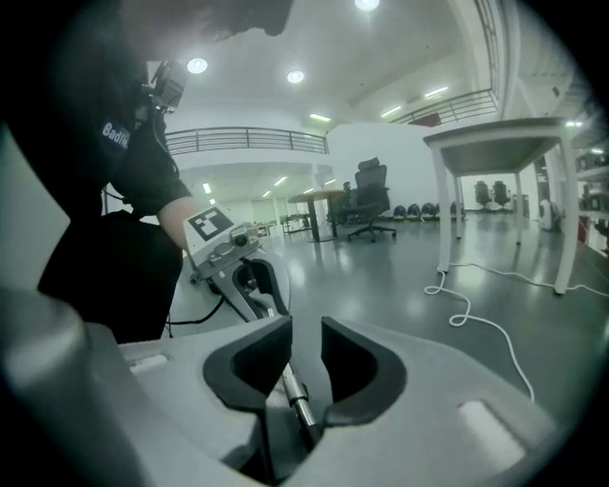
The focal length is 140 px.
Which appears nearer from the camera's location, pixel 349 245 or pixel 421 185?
pixel 349 245

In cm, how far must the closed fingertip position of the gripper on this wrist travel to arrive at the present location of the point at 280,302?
7.4

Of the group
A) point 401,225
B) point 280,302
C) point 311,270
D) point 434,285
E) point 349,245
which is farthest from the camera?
point 401,225

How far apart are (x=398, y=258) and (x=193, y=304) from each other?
1.586 meters

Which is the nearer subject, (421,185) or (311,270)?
(311,270)

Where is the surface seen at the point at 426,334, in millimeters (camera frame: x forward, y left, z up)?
(350, -410, -313)

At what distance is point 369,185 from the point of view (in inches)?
75.40

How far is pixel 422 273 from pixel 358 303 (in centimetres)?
49.3

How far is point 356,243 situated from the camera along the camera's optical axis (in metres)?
1.849

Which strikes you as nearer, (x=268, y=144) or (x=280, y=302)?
(x=280, y=302)

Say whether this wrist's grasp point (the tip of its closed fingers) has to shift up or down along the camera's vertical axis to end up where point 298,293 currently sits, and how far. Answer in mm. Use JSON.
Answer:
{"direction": "down", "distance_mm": 248}

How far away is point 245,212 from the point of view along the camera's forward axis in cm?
494.4

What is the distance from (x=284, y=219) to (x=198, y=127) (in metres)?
4.130

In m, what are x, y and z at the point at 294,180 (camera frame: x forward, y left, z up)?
(5.338, 0.466, 2.468)

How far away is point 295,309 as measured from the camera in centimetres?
66.4

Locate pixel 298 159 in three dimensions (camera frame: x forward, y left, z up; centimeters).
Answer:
(451.8, 27.8, 289.1)

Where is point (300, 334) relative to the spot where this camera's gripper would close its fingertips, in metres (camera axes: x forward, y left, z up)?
(0.391, 0.017, -0.302)

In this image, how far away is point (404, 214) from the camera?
10.746 feet

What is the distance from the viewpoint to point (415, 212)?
304.6 centimetres

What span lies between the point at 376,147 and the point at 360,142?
0.643 m

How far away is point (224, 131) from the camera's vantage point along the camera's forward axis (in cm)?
331.7

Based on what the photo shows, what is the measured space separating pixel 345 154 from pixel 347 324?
17.649 feet

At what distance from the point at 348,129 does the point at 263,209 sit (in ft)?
13.777

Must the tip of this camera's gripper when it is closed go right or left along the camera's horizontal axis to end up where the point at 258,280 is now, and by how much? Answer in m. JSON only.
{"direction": "left", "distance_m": 0.070}

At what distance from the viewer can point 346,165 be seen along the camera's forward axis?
435.9 cm

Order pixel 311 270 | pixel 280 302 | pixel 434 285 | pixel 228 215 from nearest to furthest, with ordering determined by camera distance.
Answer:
pixel 280 302
pixel 228 215
pixel 434 285
pixel 311 270

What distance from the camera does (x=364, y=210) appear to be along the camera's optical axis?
5.574ft
